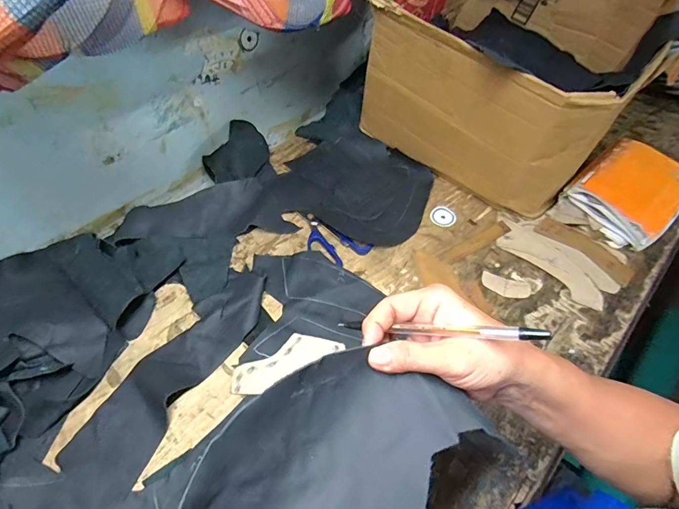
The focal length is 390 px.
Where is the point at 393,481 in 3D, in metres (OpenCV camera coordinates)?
(0.032, 0.134, 0.228)

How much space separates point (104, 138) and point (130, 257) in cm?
16.1

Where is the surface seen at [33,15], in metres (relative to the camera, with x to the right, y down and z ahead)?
(-0.178, -0.139, 0.225)

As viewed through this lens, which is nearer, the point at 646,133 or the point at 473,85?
the point at 473,85

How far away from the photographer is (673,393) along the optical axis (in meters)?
1.268

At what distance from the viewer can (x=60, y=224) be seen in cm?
53.5

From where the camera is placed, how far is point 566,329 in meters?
0.496

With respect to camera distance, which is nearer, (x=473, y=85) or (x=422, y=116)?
(x=473, y=85)

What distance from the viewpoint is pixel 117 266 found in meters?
0.515

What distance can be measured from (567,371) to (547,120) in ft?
1.045

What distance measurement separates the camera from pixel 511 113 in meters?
0.483

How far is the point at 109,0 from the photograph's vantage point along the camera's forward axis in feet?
1.134

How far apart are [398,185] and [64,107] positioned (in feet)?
1.548

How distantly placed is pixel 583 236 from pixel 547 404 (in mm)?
405

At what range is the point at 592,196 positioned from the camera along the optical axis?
0.571m

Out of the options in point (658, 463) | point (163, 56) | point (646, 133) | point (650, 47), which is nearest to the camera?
point (658, 463)

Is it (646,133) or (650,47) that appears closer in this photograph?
(650,47)

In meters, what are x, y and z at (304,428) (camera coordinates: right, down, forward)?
(-0.021, 0.105, 0.234)

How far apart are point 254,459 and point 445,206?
50.2 centimetres

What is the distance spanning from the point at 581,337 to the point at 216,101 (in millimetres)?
615

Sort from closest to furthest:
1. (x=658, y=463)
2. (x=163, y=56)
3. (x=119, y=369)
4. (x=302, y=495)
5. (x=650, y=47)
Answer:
(x=302, y=495) < (x=658, y=463) < (x=119, y=369) < (x=163, y=56) < (x=650, y=47)

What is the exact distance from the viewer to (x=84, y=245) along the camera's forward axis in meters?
0.514

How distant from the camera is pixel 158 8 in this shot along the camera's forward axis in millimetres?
377
